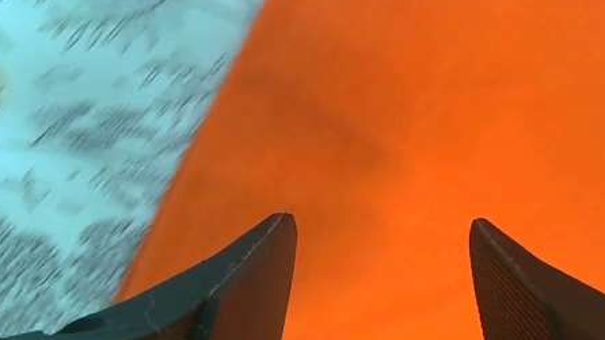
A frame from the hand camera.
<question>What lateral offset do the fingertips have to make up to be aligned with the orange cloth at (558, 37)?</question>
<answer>63 mm right.</answer>
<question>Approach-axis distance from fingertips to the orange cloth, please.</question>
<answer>73 mm.</answer>
